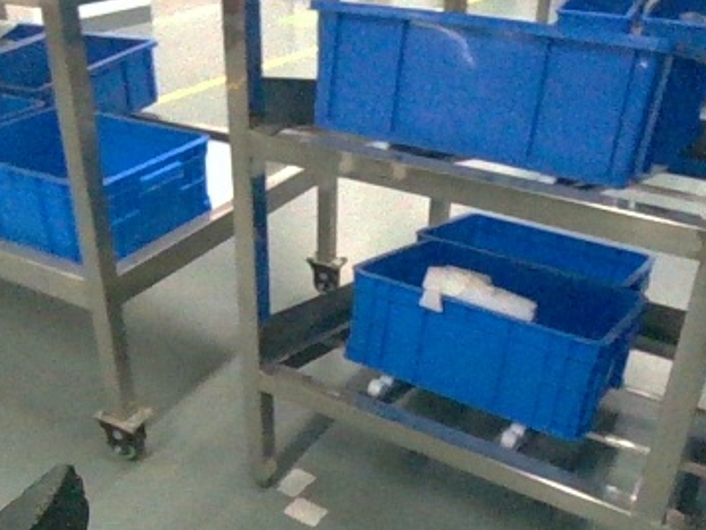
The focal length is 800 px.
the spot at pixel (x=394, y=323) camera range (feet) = 4
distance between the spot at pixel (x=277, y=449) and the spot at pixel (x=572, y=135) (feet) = 3
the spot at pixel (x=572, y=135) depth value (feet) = 3
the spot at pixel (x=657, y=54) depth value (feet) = 3
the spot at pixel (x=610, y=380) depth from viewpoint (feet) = 4
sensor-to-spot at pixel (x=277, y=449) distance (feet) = 5
